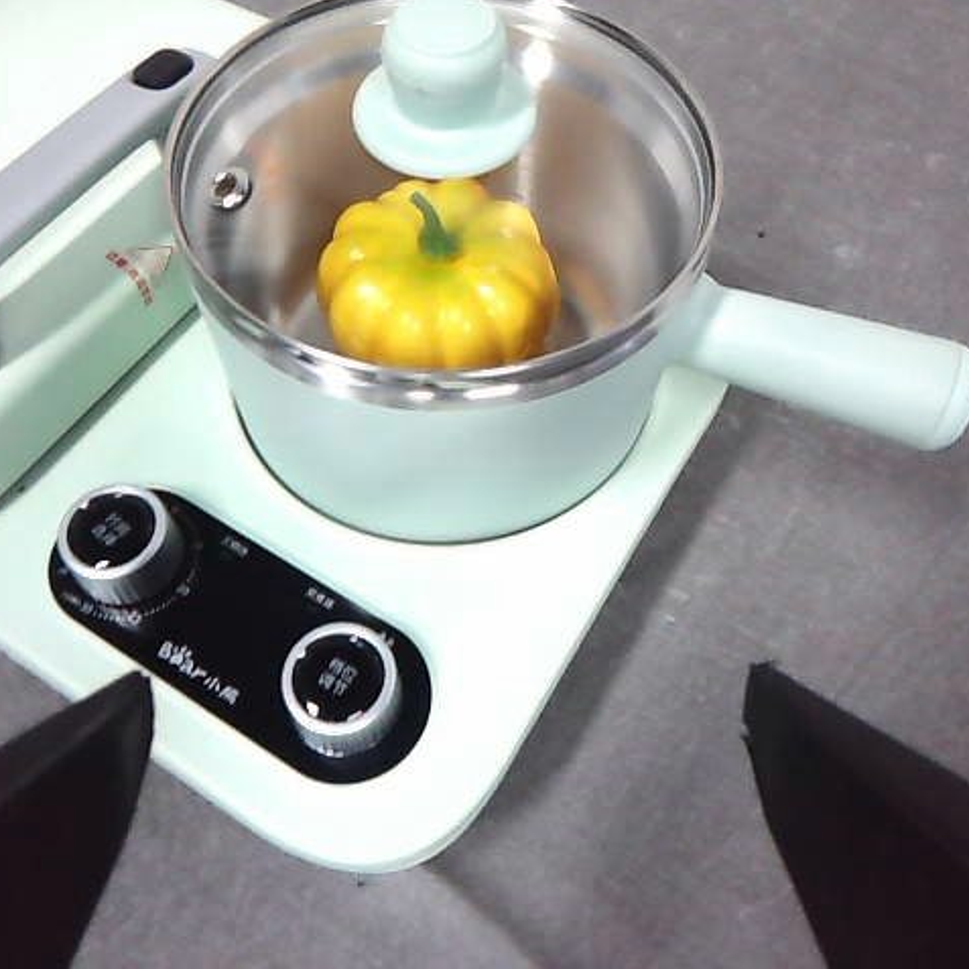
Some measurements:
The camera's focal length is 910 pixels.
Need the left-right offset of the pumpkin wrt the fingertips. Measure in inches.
0.1 inches to the left
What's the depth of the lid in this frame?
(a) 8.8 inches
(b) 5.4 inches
(a)
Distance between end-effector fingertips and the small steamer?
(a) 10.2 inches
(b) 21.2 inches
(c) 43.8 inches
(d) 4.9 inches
(d)
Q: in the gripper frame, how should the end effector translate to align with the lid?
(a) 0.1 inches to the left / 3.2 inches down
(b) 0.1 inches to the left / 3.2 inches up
(b)
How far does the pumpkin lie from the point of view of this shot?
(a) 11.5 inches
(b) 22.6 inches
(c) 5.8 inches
(a)
